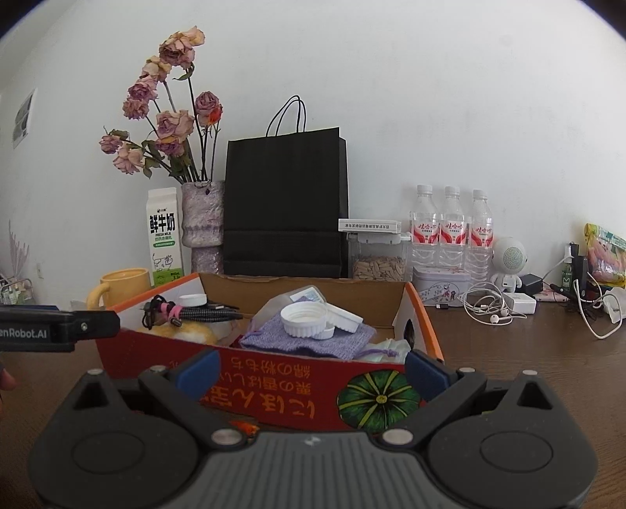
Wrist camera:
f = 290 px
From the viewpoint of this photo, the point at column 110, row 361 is 24.3 cm away.
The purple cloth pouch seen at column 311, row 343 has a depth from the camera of 22.4 cm.
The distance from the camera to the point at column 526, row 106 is 46.1 cm.
